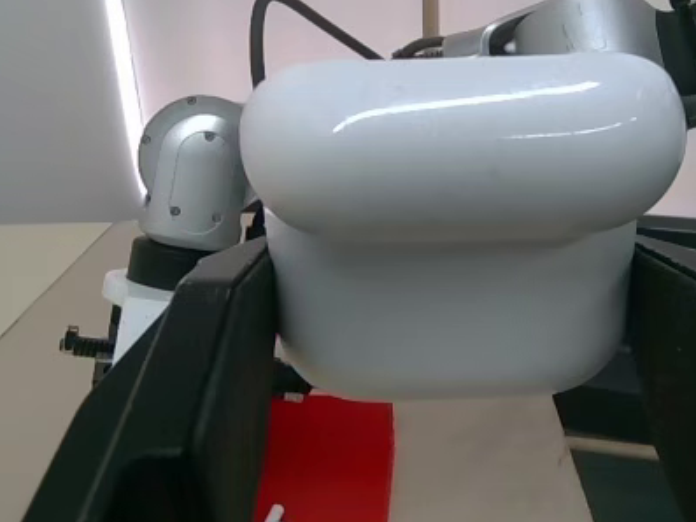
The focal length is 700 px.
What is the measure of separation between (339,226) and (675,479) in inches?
1.94

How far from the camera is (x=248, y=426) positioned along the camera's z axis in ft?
0.266

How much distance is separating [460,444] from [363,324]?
0.934 feet

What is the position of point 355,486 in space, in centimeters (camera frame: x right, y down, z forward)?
(0.4, 11.0, 34.3)

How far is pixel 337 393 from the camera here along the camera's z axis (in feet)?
0.330

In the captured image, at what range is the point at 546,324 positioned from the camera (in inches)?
3.63

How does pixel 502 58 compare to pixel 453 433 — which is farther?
pixel 453 433

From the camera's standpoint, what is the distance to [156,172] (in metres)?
0.319

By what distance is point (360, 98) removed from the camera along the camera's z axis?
0.254 feet

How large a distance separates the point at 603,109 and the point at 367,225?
0.097ft

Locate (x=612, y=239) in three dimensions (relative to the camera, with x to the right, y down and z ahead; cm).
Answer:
(3.4, -0.3, 8.7)

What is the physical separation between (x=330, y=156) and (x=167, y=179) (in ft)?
0.839

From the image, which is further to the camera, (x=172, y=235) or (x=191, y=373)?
(x=172, y=235)

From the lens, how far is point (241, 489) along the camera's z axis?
0.076m

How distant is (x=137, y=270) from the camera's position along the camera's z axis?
332 mm

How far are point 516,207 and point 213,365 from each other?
3.7cm

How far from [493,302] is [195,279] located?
0.038 metres

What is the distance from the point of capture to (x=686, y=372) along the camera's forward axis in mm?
78

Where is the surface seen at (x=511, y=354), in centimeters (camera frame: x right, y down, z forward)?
(2.2, 1.3, 9.4)

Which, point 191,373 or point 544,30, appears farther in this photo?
point 544,30

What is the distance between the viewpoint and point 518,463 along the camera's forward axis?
0.344 metres
